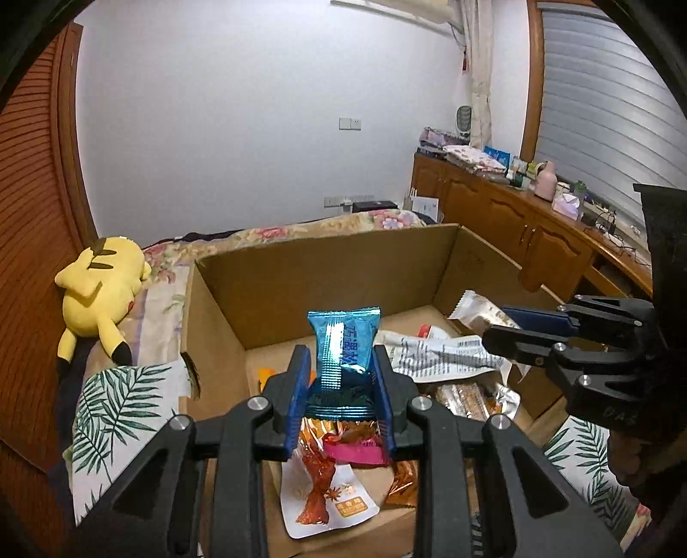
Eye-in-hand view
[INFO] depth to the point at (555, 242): 1.0 meters
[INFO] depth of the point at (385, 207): 2.0 meters
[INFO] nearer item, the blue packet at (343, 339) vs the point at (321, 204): the blue packet at (343, 339)
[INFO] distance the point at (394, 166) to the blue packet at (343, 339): 2.2 meters
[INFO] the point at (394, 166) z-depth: 2.0 meters
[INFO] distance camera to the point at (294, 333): 0.3 meters
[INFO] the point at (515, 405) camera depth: 0.2 meters
